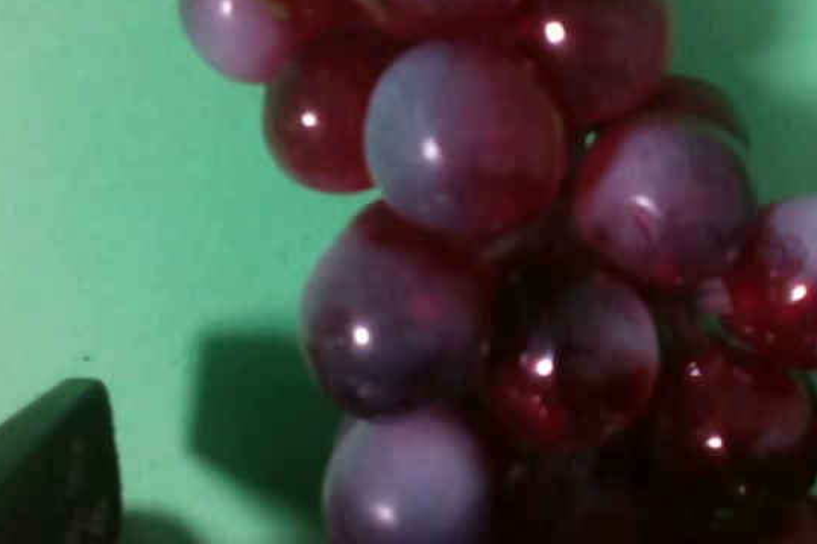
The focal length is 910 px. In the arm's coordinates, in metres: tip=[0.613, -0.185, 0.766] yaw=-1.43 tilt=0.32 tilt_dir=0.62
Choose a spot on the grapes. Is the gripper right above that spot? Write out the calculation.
Grapes: pixel (476, 163)
Spot straight below the gripper: (462, 420)
Error right in the picture: about 0.005 m
Error up in the picture: about 0.038 m
Picture right, in the arm's axes = (cos(yaw), sin(yaw)) = (cos(-1.43), sin(-1.43)) = (0.140, -0.990)
Picture up, in the arm's axes = (-sin(yaw), cos(yaw)) = (0.990, 0.140)
Move = error right * picture right + error up * picture up = 0.005 * (0.140, -0.990) + 0.038 * (0.990, 0.140) = (0.038, 0.000) m
New position = tip + move = (0.613, -0.185) + (0.038, 0.000) = (0.651, -0.185) m
Distance to move = sqrt(0.038^2 + 0.000^2) = 0.038 m
Lined up (within 0.02 m)? 0.038 >= 0.02, so no
